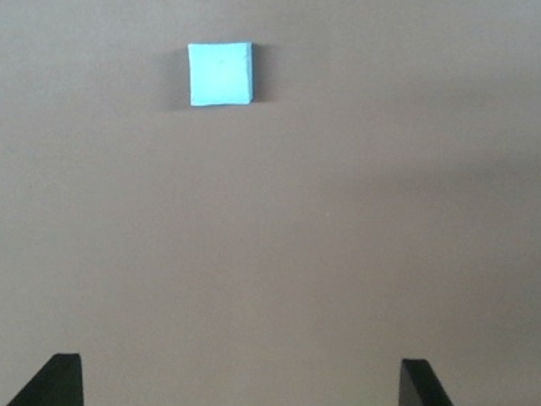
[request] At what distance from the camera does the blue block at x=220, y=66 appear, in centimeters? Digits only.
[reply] 53.7
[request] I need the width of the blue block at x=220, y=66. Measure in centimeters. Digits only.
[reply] 6.0
